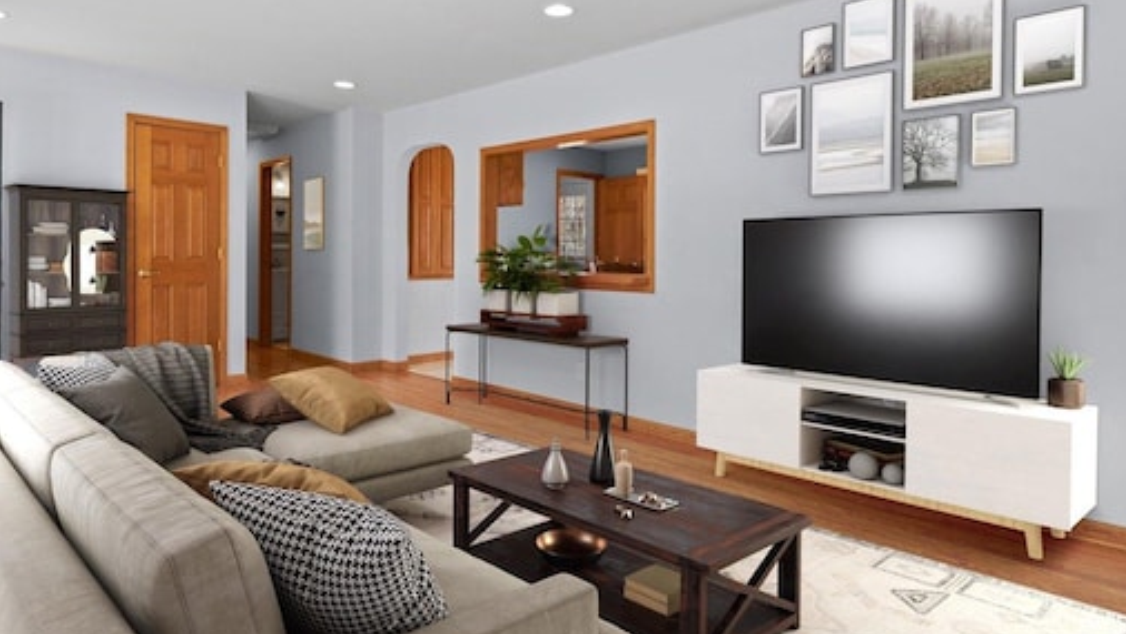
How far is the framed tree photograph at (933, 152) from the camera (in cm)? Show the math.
Endpoints: (929, 117), (929, 187)
Actual span ≈ 33.8 cm
Span in pixels = 187 − 117 = 70 px
Focal length ≈ 770 px
Distance from the camera = focal length × actual span ÷ span in pixels = 770 × 33.8 ÷ 70 = 371.8 cm
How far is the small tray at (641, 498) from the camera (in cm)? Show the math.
Endpoints: (605, 490), (677, 507)
Actual span ≈ 23.7 cm
Span in pixels = √((677 − 605)² + (507 − 490)²) = 74 px
Distance from the camera = focal length × actual span ÷ span in pixels = 770 × 23.7 ÷ 74 = 246.6 cm
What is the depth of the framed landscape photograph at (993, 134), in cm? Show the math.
Endpoints: (994, 109), (994, 167)
Actual span ≈ 26.2 cm
Span in pixels = 167 − 109 = 58 px
Distance from the camera = focal length × actual span ÷ span in pixels = 770 × 26.2 ÷ 58 = 347.8 cm
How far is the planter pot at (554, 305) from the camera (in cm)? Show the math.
Endpoints: (535, 305), (580, 302)
Actual span ≈ 32.0 cm
Span in pixels = √((580 − 535)² + (305 − 302)²) = 45 px
Distance from the camera = focal length × actual span ÷ span in pixels = 770 × 32.0 ÷ 45 = 547.6 cm
